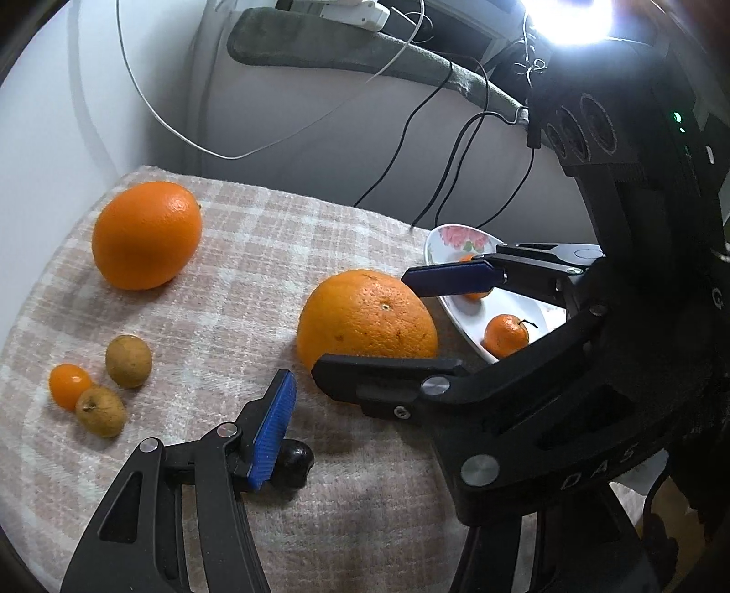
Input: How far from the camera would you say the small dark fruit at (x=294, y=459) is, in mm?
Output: 106
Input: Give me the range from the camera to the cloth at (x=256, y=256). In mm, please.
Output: 191
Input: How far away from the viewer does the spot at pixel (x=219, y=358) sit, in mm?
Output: 138
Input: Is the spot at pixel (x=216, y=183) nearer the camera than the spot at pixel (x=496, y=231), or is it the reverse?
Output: spot at pixel (x=216, y=183)
